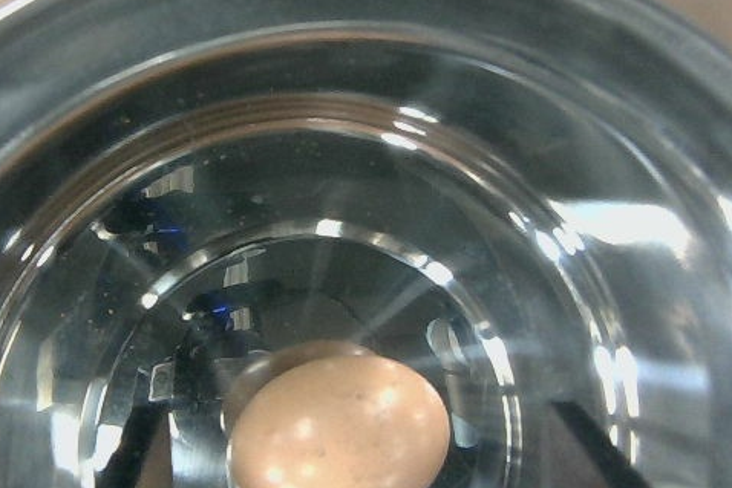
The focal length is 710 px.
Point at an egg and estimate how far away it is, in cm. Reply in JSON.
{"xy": [340, 442], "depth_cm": 18.1}
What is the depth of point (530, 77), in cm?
15.7
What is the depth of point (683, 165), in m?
0.16
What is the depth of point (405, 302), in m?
0.22
